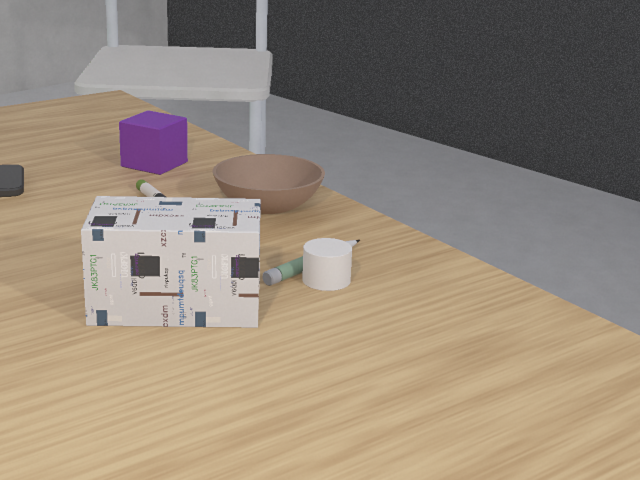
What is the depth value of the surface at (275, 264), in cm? 86 cm
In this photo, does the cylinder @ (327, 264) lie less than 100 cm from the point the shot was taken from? yes
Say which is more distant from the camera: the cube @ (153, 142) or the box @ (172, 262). the cube
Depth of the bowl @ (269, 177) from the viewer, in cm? 102 cm
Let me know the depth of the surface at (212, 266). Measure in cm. 74 cm
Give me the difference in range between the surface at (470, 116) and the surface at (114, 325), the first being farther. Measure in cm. 274 cm
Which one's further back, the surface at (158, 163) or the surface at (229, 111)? the surface at (229, 111)
